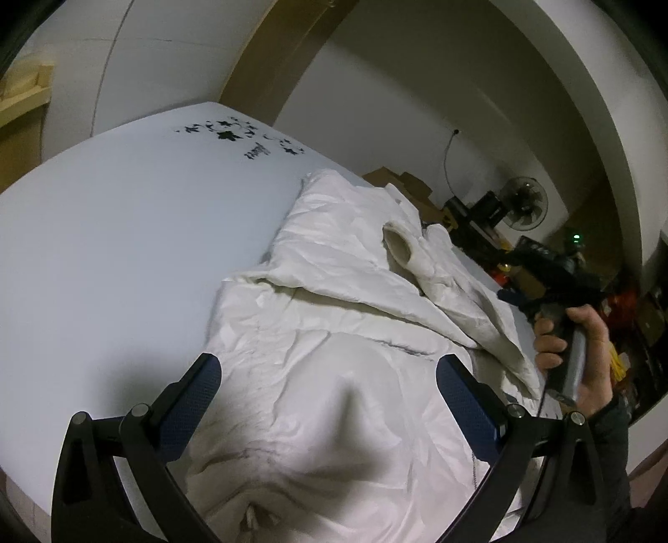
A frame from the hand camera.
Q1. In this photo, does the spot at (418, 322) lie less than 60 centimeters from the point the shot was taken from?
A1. Yes.

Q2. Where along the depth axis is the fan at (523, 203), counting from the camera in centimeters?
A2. 137.7 centimeters.

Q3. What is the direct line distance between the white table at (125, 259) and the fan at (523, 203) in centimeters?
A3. 202.3 centimeters.

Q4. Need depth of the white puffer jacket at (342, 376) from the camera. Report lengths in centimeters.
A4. 17.6 centimeters.

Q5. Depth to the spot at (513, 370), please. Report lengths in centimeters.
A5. 31.9 centimeters.

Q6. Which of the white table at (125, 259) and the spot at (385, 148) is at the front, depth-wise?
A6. The white table at (125, 259).

